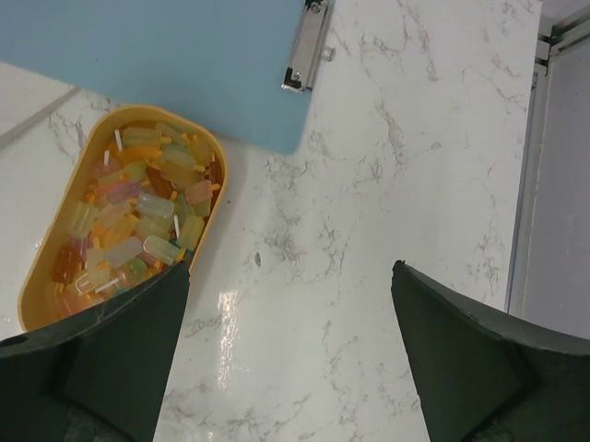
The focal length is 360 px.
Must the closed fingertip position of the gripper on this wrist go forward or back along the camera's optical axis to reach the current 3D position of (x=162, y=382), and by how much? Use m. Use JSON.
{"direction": "back", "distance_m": 0.029}

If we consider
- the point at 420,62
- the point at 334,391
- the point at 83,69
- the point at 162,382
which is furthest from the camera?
the point at 420,62

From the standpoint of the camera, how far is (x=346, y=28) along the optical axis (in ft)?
1.15

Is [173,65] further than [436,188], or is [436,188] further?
[436,188]

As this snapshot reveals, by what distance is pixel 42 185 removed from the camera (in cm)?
28.3

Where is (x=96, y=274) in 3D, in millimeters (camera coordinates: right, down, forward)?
(-151, 41, 275)

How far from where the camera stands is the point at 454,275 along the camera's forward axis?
1.236 feet

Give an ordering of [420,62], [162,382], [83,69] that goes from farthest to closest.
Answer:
[420,62], [83,69], [162,382]

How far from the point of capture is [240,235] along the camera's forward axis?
0.32 metres

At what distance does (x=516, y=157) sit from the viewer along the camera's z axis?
40.1 cm

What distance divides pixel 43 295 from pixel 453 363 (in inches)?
11.10

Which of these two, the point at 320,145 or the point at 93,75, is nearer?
the point at 93,75

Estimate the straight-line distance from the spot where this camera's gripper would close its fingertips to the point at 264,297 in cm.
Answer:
18.5

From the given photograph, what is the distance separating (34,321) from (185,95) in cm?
20.8

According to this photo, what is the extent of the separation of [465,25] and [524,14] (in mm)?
83

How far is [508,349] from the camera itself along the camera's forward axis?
68mm

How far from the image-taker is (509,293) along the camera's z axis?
1.320ft

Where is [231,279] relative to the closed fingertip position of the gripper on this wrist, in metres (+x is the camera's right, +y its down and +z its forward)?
(-0.052, 0.030, 0.170)

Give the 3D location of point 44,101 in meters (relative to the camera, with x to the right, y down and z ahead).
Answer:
(-0.192, -0.093, 0.276)

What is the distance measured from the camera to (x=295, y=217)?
33.4cm

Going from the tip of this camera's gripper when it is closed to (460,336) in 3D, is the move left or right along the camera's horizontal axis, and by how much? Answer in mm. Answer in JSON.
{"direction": "right", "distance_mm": 43}

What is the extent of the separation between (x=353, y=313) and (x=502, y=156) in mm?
242

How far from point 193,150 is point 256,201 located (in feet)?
0.23

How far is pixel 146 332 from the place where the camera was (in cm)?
10.7

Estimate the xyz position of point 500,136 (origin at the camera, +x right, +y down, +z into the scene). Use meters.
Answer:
(0.229, -0.094, 0.395)

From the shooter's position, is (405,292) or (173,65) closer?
(405,292)

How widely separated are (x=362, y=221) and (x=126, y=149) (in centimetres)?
21.7
